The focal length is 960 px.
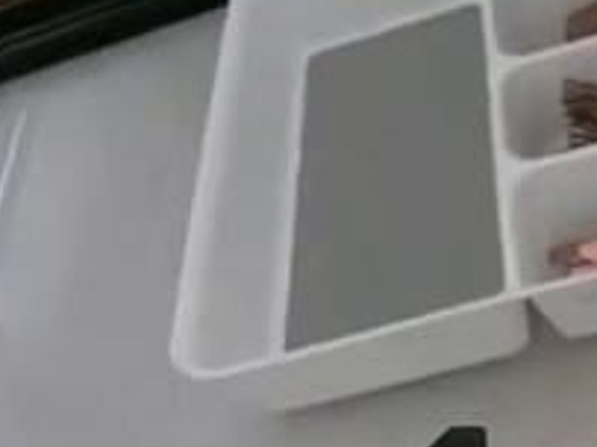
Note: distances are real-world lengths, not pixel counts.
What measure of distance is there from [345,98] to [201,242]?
0.428 ft

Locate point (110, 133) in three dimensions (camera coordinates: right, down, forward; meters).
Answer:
(-0.096, -0.047, 0.559)

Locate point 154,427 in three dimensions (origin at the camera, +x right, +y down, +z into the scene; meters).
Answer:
(-0.056, 0.083, 0.403)

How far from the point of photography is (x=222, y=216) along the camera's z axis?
40.3cm

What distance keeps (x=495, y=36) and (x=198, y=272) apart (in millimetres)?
151

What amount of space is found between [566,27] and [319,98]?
0.136 m

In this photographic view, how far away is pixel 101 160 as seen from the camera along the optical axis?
0.545 meters

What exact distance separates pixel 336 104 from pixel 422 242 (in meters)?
0.111

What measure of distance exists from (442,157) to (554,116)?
2.65 inches

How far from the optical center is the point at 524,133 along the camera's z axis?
36.1 cm

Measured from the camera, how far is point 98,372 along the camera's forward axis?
1.442ft

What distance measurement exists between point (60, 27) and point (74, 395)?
0.917ft

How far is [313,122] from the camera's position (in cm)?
47.8

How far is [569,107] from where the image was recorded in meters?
0.363

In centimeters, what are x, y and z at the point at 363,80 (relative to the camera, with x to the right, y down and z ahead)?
(3.4, -7.0, 48.2)

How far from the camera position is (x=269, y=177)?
447mm

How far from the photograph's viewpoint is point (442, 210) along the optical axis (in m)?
0.401

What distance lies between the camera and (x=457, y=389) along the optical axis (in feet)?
1.127
